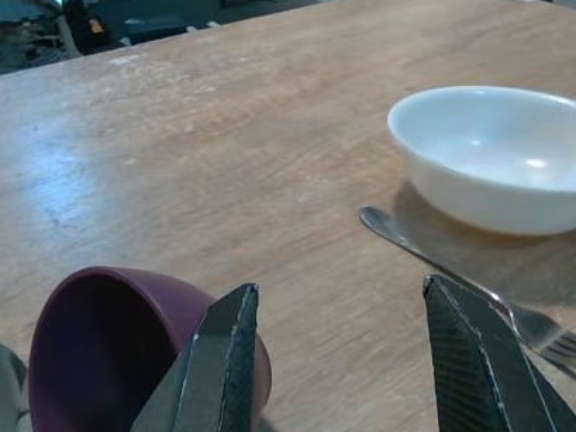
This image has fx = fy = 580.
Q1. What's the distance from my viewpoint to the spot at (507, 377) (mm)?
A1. 78 millimeters.

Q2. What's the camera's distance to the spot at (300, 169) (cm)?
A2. 43 centimeters.

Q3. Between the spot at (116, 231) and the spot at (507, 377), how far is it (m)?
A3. 0.32 meters.

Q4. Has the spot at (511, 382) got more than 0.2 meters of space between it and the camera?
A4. No.

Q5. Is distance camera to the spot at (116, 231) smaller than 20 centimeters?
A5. No.

